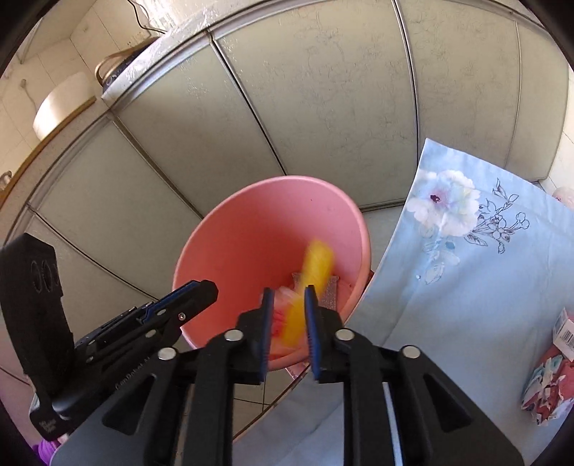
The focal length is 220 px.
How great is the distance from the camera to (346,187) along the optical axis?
2.150 feet

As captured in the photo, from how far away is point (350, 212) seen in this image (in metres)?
0.204

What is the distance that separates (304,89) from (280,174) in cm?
26.6

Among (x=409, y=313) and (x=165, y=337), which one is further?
(x=409, y=313)

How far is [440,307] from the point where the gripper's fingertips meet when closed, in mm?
116

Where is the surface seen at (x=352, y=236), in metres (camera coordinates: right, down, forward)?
(0.065, -0.001, 0.213)

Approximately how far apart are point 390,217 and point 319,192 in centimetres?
54.9

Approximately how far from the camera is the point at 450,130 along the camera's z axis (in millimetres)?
429

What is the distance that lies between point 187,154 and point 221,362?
0.645m

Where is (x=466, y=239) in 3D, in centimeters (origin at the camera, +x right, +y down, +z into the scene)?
(15.8, 0.3, 14.8)

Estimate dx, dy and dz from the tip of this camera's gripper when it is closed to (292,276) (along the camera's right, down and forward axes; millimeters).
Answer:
(8, 40, 287)

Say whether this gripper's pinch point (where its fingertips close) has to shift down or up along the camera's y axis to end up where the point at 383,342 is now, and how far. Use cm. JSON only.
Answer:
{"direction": "down", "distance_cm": 4.0}

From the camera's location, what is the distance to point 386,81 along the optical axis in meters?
0.369

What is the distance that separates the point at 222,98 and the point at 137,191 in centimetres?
36.0

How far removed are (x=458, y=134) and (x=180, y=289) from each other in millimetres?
710

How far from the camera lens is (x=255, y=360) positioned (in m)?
0.070

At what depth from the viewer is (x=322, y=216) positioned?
0.277 metres

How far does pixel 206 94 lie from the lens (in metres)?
0.423

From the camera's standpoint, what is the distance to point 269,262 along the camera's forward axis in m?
0.370

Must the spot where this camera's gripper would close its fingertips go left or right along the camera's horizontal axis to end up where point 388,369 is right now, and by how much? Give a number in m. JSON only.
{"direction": "right", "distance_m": 0.036}

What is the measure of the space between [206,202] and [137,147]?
32.1cm

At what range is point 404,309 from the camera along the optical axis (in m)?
0.144

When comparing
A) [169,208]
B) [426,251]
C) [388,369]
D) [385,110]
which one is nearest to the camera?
[388,369]

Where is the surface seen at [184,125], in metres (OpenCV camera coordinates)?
(-0.276, -0.298, 0.490)

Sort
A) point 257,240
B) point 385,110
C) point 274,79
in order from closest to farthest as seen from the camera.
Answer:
point 257,240, point 274,79, point 385,110

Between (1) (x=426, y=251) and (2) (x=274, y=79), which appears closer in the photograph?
(1) (x=426, y=251)
